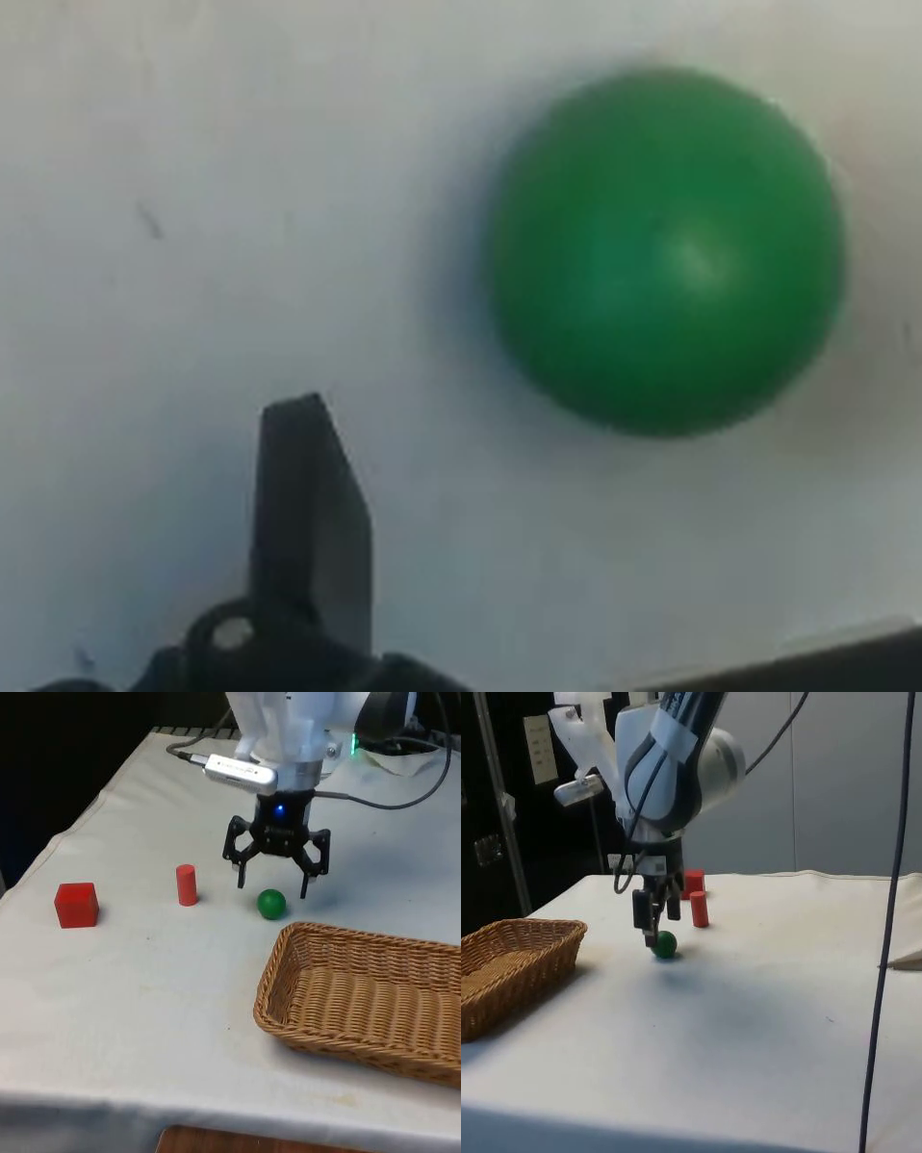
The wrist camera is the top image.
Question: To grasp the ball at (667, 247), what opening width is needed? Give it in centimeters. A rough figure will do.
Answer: 4 cm or so.

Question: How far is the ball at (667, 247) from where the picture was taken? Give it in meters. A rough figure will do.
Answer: Depth: 0.24 m.

